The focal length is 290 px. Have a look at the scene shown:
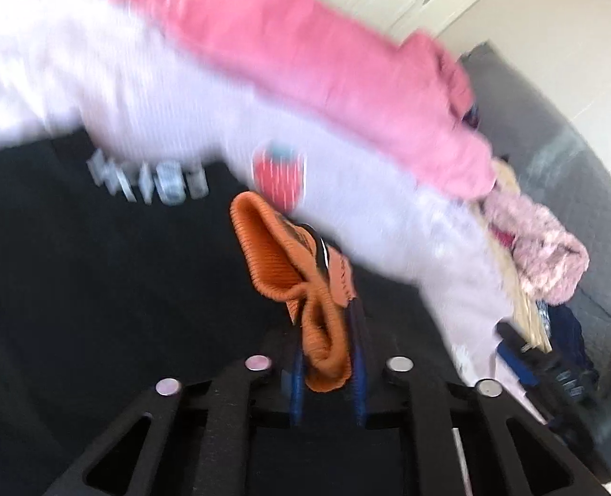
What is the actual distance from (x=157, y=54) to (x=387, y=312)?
1.268ft

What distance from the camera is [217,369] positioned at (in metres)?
0.159

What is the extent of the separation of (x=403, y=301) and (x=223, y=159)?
9.14 inches

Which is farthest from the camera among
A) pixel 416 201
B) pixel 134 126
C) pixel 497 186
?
pixel 497 186

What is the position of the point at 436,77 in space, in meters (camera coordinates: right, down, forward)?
(0.473, -0.627, 0.864)

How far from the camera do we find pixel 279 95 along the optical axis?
33.2cm

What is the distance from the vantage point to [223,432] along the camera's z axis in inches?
2.11

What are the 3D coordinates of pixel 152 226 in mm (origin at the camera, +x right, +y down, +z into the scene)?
(-103, -14, 177)

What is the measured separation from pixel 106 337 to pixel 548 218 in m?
1.180

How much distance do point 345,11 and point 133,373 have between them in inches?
105.18

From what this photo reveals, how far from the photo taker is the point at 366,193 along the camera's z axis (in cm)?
35.6

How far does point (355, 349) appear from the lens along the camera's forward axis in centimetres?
8.7

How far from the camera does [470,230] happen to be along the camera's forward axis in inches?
21.40

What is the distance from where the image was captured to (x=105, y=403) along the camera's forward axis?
11.0cm

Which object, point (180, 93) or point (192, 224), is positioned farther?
point (180, 93)

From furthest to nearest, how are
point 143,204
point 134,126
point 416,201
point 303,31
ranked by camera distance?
point 416,201 → point 303,31 → point 134,126 → point 143,204

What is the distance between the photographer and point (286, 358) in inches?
3.31

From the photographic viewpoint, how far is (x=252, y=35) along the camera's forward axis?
0.954 ft

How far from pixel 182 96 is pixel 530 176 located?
145.5 centimetres

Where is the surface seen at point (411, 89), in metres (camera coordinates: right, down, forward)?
(0.175, -0.267, 0.415)

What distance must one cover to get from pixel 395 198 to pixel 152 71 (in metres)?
0.354

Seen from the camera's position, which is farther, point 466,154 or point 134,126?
point 466,154

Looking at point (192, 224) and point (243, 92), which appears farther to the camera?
point (243, 92)
